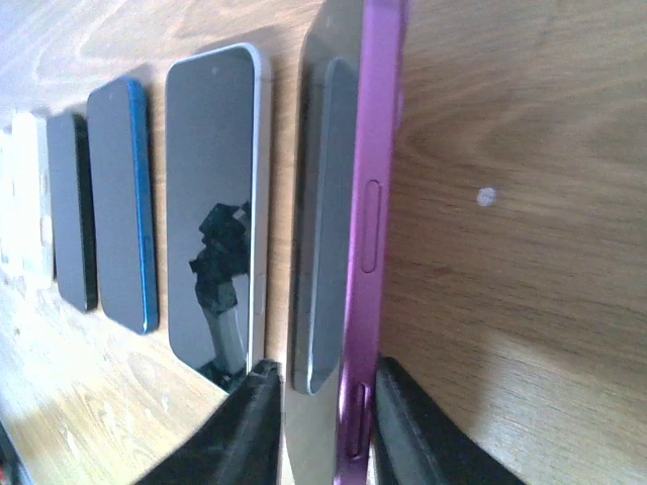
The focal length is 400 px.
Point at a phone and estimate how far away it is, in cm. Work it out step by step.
Pixel: (117, 133)
Endpoints: (115, 80), (129, 328)
Size in pixels = √((129 − 115)² + (328 − 80)²) = 248 px
Physical size ≈ 14.5 cm
Distance from the camera = focal length × physical size ÷ size in pixels = 400 × 14.5 ÷ 248 = 23.4 cm
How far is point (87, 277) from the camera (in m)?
0.286
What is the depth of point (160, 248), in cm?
22.2
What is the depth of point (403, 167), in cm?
11.8
